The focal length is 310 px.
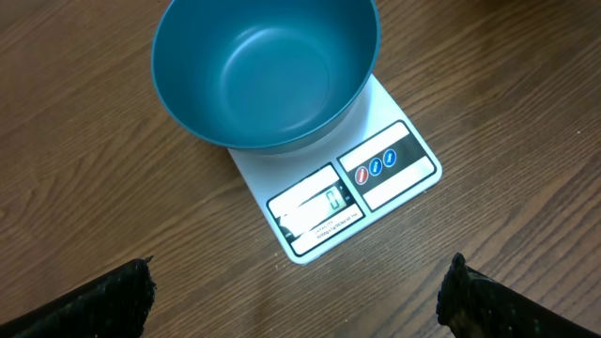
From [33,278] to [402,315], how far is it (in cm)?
35.4

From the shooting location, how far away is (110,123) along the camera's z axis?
0.340 metres

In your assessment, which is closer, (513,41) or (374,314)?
(374,314)

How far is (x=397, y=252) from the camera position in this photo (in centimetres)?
26.0

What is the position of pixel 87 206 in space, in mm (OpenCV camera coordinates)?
(-223, 38, 315)

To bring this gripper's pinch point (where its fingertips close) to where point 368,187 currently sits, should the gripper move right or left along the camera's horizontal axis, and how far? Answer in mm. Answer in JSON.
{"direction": "right", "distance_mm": 58}

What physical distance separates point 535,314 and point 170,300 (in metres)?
0.285

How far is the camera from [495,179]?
26.4 centimetres

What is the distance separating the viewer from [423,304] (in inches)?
9.68

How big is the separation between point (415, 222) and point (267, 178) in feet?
0.443

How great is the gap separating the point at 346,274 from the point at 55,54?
0.438 meters

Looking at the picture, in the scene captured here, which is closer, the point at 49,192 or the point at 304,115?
the point at 304,115

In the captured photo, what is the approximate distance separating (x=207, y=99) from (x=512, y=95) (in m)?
0.280

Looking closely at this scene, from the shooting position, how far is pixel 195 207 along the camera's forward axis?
297 millimetres

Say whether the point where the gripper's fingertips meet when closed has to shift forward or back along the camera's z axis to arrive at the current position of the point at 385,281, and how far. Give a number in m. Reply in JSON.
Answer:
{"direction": "forward", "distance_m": 0.160}

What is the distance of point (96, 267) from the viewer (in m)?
0.295

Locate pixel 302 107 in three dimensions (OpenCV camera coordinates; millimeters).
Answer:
(1, -55, 269)

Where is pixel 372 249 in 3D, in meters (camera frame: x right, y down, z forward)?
(0.061, 0.068, 0.263)

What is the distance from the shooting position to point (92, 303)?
0.230 ft

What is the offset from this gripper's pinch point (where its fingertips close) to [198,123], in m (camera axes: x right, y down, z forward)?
(-0.078, -0.070, 0.139)

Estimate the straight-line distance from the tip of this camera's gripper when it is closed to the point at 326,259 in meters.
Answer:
0.178

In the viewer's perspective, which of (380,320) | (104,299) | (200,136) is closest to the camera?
(104,299)

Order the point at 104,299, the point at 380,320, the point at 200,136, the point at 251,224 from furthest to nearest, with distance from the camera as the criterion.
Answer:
the point at 251,224
the point at 380,320
the point at 200,136
the point at 104,299

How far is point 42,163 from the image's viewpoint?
339 mm

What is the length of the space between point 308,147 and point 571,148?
22.8 centimetres

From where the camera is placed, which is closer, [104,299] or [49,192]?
[104,299]

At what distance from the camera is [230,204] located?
0.293 meters
